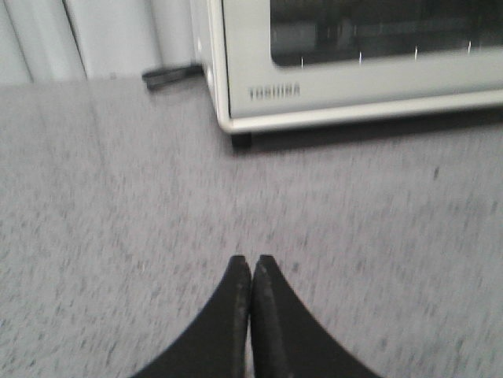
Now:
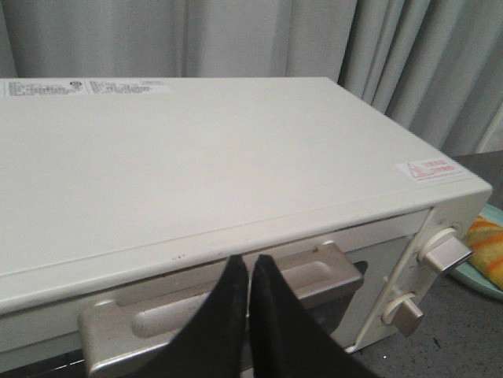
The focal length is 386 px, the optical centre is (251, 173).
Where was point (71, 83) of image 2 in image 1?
out of view
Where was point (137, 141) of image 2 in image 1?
out of view
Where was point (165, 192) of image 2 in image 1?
out of view
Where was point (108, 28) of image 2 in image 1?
out of view
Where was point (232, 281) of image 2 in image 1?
on the gripper
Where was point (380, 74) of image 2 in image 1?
out of view
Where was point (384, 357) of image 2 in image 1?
out of view
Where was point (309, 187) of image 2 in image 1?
out of view
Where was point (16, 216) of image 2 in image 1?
out of view
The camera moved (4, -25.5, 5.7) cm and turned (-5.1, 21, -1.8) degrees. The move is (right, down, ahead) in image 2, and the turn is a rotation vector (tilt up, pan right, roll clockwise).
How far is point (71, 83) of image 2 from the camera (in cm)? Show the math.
Match in image 1: out of view, so can't triangulate
Depth ≈ 29.2 cm
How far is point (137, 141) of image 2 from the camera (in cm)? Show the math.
Match in image 1: out of view, so can't triangulate
Depth ≈ 24.3 cm
